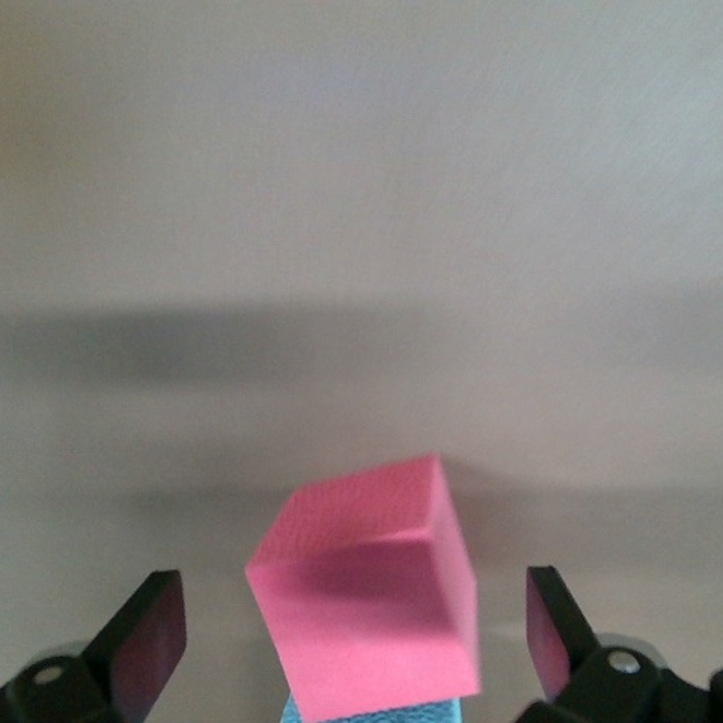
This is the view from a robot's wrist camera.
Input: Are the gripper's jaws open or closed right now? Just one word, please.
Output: Open
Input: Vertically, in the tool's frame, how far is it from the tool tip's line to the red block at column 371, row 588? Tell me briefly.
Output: 2 mm down in the tool frame.
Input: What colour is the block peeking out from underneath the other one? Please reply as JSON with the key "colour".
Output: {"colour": "blue"}
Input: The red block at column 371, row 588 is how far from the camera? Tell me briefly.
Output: Looks like 161 mm.
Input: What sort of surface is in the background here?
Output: A plain, pale grey surface
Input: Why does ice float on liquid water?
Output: Water expands as it freezes, so ice is less dense than liquid water.
